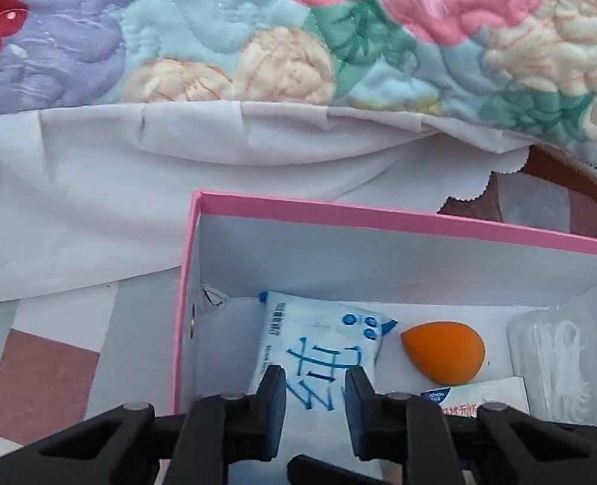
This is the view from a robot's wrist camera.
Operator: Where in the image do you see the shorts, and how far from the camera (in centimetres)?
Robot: The camera can't see the shorts from here.
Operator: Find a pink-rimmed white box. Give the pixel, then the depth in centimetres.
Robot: 426,223, 19.7 cm
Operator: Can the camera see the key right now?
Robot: no
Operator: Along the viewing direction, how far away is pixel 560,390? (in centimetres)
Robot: 25.9 cm
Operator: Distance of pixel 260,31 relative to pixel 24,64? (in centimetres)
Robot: 11.3 cm
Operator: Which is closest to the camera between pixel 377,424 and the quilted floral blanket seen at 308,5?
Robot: pixel 377,424
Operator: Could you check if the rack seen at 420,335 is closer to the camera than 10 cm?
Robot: No rack in view, so I can't say.
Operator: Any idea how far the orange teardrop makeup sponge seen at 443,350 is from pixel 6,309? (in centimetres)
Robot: 28.2 cm
